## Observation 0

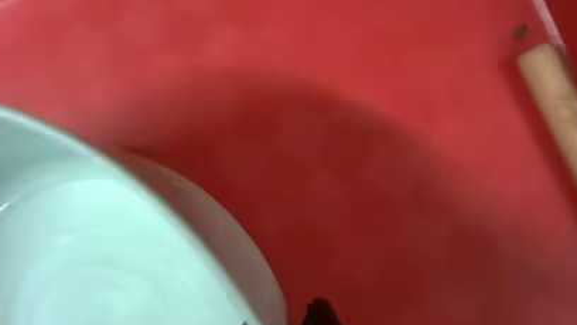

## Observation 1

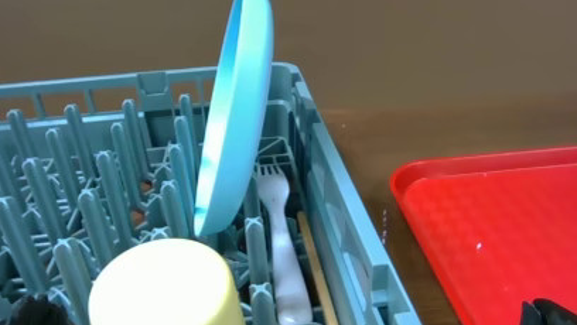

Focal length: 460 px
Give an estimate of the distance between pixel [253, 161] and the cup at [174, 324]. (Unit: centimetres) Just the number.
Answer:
11
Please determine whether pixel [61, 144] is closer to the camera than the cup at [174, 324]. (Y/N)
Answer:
N
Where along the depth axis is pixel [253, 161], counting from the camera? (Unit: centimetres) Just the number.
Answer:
26
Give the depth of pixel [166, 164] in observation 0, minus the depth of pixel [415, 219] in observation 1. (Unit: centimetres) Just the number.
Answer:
-26
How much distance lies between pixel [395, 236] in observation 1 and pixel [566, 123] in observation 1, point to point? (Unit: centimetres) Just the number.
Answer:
32
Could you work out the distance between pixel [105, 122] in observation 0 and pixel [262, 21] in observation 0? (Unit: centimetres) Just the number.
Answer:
5
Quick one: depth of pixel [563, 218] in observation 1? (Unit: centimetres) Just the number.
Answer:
39
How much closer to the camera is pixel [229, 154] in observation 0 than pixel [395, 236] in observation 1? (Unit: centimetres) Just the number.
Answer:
26
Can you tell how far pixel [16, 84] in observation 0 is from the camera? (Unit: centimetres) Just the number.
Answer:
13
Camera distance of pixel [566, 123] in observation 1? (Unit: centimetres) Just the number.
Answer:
55
